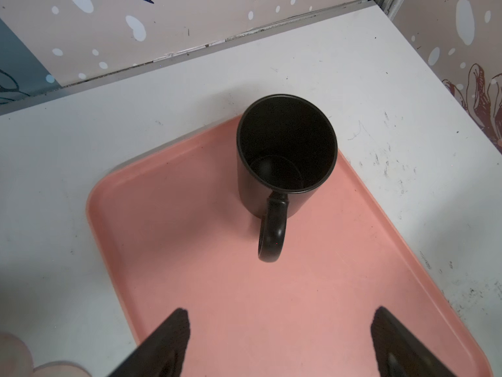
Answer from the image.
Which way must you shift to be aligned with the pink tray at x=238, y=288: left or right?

Left.

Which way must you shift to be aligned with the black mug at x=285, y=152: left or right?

Right.

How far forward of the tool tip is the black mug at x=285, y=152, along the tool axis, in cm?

18.1 cm.

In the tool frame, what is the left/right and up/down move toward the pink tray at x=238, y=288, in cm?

Left 3.8 cm and down 9.2 cm.

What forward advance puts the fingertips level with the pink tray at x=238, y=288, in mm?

95 mm.

